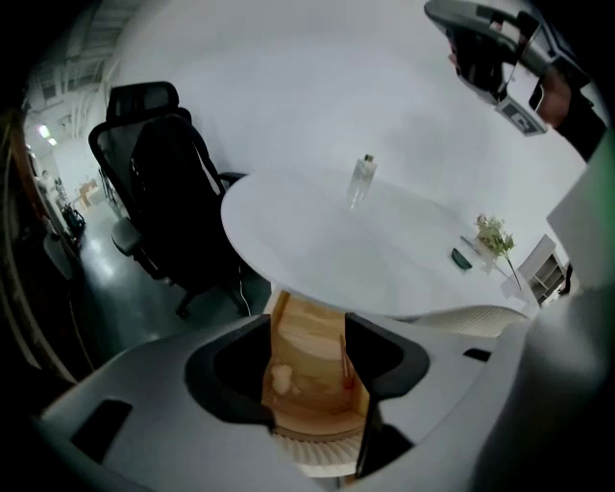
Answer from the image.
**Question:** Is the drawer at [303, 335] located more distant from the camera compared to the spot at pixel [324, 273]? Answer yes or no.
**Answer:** yes

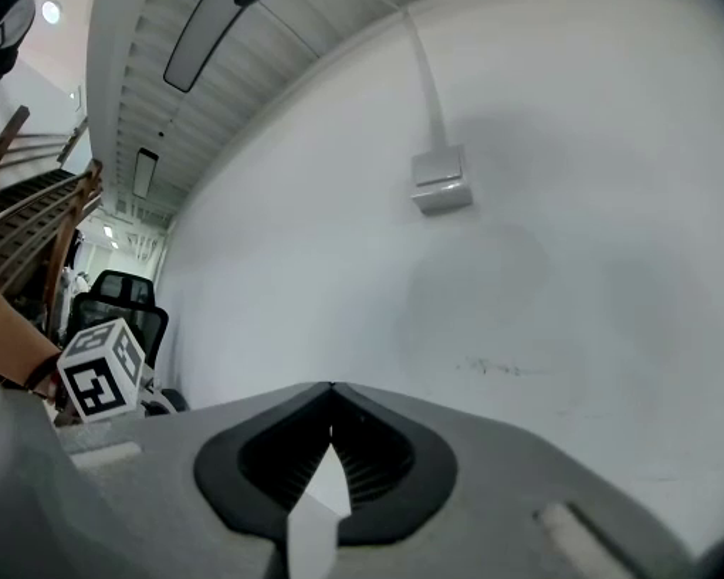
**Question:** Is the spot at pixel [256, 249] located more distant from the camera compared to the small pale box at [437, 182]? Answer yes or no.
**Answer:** yes

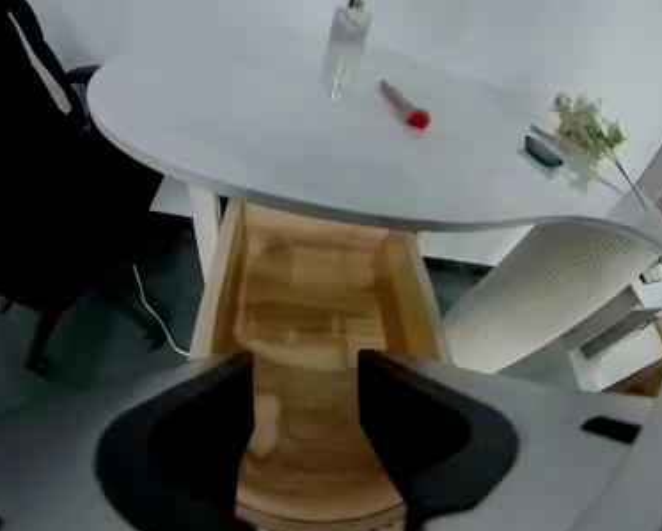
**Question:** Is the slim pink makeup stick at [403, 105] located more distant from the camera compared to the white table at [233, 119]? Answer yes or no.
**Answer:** yes

